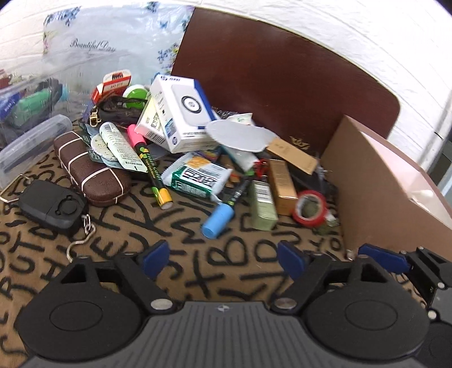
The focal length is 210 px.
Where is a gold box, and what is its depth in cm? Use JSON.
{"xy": [282, 185], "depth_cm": 26.1}
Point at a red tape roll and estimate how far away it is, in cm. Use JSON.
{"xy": [309, 208], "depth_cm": 26.1}
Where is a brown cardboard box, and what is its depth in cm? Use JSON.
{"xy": [381, 192], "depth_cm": 20.6}
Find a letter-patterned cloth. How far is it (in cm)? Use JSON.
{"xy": [240, 260], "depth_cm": 20.3}
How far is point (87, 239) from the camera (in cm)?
16.7
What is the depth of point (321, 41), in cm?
31.6
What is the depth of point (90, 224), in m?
0.177
